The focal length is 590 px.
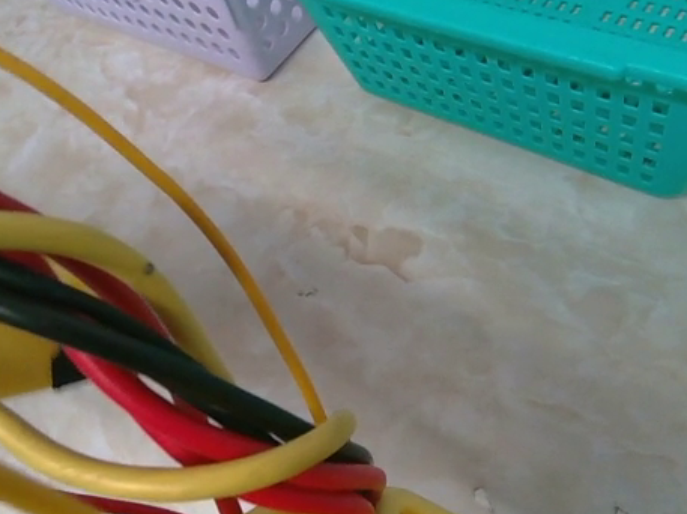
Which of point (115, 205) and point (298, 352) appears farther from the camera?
point (115, 205)

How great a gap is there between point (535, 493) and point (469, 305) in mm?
86

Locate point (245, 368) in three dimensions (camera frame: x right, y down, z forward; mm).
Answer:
(-47, 54, 280)

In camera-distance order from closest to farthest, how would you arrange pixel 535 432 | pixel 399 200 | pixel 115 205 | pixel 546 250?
pixel 535 432
pixel 546 250
pixel 399 200
pixel 115 205

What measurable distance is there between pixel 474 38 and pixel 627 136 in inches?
3.19

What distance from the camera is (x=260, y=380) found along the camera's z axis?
0.275 metres

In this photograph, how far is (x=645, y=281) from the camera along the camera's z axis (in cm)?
25.8

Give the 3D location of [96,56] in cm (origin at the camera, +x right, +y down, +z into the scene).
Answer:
(-18.4, -14.9, 45.2)

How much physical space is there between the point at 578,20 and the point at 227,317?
262 mm

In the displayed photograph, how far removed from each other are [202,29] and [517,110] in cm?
20.6

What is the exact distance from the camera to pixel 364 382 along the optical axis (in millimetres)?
262

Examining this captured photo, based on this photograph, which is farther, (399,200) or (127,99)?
(127,99)

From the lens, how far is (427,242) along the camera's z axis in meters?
0.295

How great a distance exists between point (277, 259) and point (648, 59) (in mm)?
190

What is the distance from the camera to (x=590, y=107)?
23.8 cm

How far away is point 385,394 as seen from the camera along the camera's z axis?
25.7cm

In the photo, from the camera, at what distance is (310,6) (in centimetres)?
29.8

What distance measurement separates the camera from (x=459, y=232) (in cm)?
29.4

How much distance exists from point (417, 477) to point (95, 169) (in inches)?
11.04

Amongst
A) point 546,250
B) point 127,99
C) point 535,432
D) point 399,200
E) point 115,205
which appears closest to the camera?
point 535,432

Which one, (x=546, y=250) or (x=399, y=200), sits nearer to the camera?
(x=546, y=250)

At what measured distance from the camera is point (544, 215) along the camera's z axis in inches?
11.32

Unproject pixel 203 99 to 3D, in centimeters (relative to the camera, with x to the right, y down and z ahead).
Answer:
(-9.1, -10.2, 39.5)
